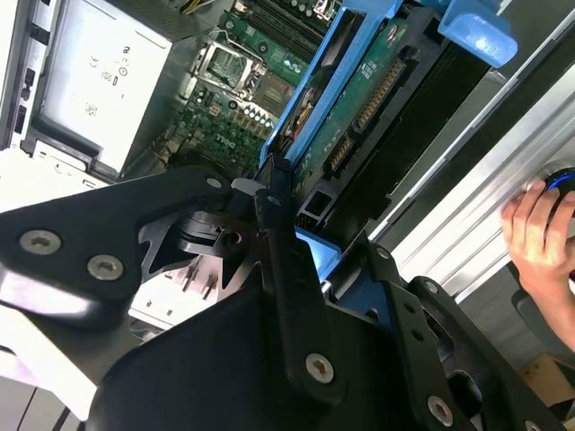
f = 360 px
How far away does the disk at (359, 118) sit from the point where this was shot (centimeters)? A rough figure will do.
11 cm
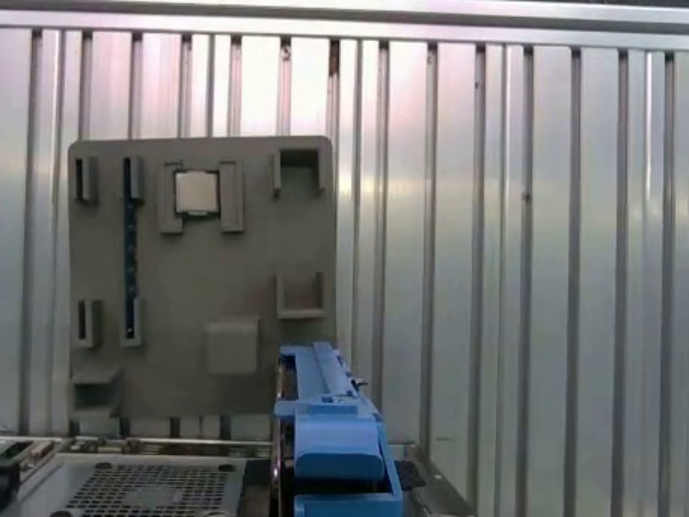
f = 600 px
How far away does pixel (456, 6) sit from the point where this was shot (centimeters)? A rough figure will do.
50 cm
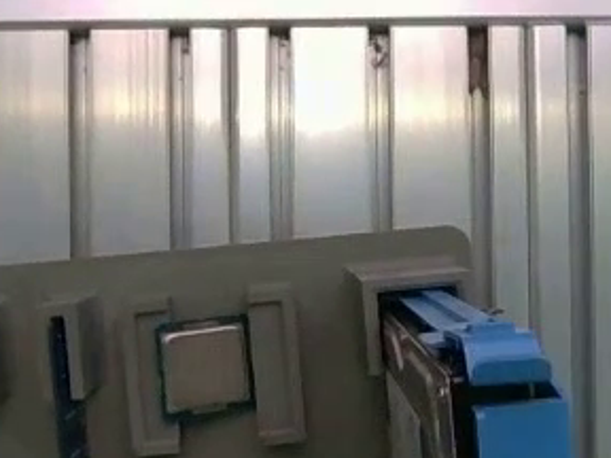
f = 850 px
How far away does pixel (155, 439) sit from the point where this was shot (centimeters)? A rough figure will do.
32 cm
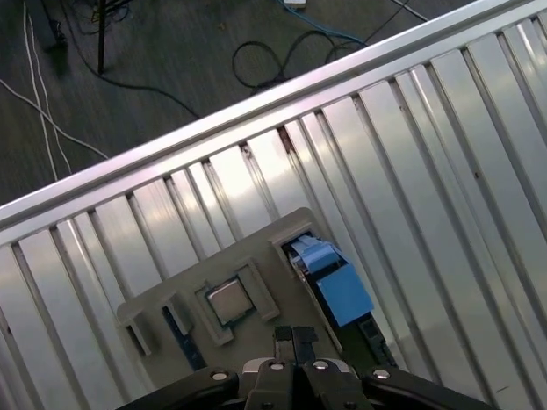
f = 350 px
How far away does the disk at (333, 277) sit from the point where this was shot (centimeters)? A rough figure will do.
18 cm
